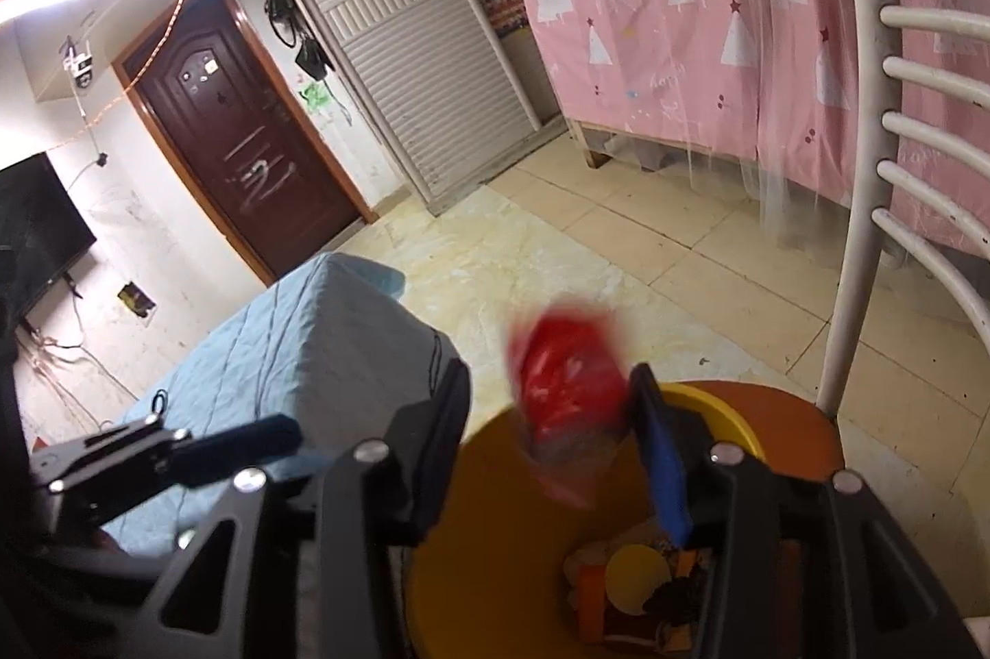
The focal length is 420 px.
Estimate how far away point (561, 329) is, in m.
0.112
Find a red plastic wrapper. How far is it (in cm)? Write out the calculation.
Pixel: (569, 381)
Opposite edges: (522, 415), (627, 394)
Span in pixels = √((627 - 522)² + (415 - 394)²) = 107 px
True span ≈ 2.6 cm
Depth = focal length · true span / span in pixels = 420 · 2.6 / 107 = 10.2 cm
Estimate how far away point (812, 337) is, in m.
0.867
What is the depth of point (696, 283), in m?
1.153
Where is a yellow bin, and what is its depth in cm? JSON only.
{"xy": [489, 616], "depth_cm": 24.2}
